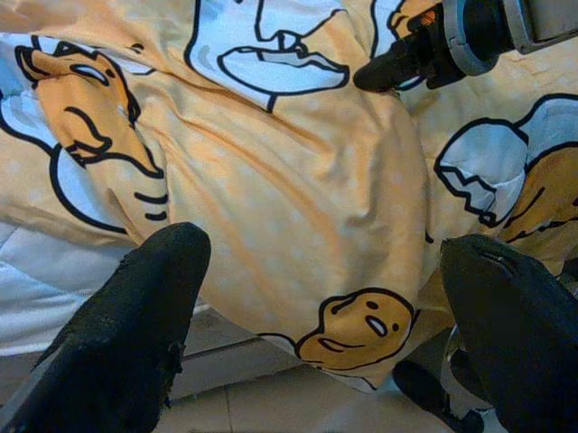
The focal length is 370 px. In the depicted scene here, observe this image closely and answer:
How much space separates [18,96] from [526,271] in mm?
421

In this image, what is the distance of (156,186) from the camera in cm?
30.3

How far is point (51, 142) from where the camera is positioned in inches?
12.41

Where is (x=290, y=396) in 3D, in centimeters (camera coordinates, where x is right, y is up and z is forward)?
(-0.5, -38.7, 79.2)

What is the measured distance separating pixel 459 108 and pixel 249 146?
21.1cm

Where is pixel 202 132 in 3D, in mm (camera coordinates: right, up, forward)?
(-85, 80, 346)

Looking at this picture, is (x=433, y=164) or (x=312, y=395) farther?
(x=312, y=395)

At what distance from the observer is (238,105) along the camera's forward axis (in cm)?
35.9

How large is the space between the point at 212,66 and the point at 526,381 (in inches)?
14.78

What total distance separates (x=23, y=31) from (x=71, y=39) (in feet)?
0.188

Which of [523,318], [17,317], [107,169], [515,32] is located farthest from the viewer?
[17,317]

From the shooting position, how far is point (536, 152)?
0.378 metres

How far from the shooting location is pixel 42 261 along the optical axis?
1.113 ft

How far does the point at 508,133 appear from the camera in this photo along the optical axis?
0.367 meters

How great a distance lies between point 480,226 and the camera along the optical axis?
0.396m

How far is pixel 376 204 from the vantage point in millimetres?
353

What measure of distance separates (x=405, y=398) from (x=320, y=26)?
0.737m

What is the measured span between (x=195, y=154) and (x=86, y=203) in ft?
0.331

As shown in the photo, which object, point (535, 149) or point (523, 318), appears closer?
point (523, 318)

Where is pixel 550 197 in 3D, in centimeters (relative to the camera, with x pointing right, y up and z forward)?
(29.0, 2.3, 41.2)

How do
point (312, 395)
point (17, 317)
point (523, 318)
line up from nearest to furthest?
point (523, 318) < point (17, 317) < point (312, 395)

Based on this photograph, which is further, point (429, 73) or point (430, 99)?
point (430, 99)

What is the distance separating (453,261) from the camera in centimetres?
9.6
